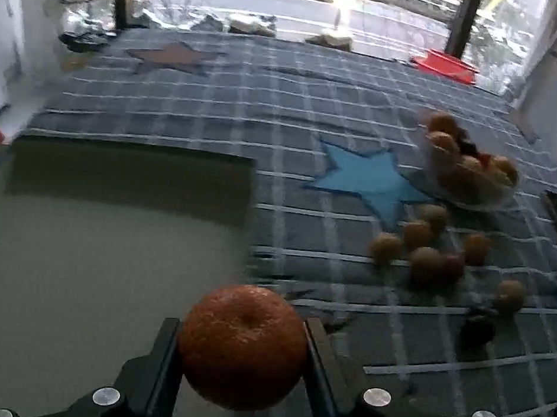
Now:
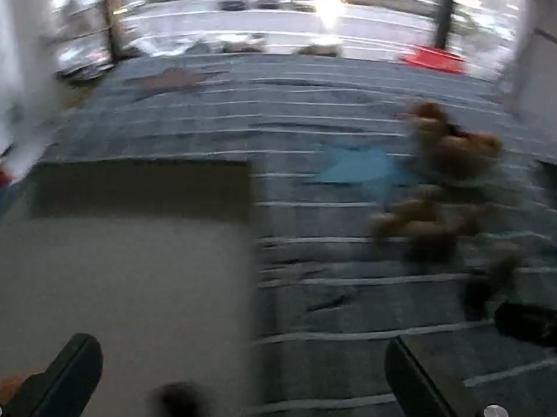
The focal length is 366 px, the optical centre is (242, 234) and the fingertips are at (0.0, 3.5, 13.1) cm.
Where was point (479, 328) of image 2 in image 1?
[476, 370]
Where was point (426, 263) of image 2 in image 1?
[426, 293]
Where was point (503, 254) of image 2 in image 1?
[507, 291]
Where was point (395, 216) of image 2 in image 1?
[398, 237]
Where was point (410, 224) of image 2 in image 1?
[415, 248]
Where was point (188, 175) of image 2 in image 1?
[181, 164]
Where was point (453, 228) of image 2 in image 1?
[457, 257]
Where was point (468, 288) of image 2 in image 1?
[469, 326]
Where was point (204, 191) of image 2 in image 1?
[194, 185]
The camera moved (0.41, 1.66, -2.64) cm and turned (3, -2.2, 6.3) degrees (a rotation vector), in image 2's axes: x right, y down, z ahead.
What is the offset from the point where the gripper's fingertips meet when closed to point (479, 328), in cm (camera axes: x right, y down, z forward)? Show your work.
In image 1: (476, 370)
Lens distortion: too large to triangulate
Estimated depth ~ 21.2 cm
Right of the camera ~ 16.7 cm
Down from the camera ~ 6.6 cm
From the fingertips = (right, down, depth) - fingertips = (16.7, 6.6, 21.2) - (0.0, 3.5, 13.1) = (16.7, 3.1, 8.1) cm
Between the fingers? no
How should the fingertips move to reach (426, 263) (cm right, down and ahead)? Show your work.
In image 1: (426, 293)
Lens distortion: significant, but it mostly cancels in the depth
Corrected for the turn = (426, 293) rotated by (-3, 2.2, -6.3) degrees = (452, 292)
Parallax in y = 292 - 263 = 29 px
Pixels from centre = 292 - 234 = 58 px
Depth = (focal length * move down - pixels from centre * move ahead) / parallax = (366 * 1.66 - 58 * (-2.64)) / 29 = (607.56 - (-153.12)) / 29 = 760.68 / 29 = 26.2 cm
Right of the camera ~ 14.5 cm
Down from the camera ~ 2.3 cm
From the fingertips = (right, down, depth) - fingertips = (14.5, 2.3, 26.2) - (0.0, 3.5, 13.1) = (14.5, -1.2, 13.1) cm
Between the fingers? no
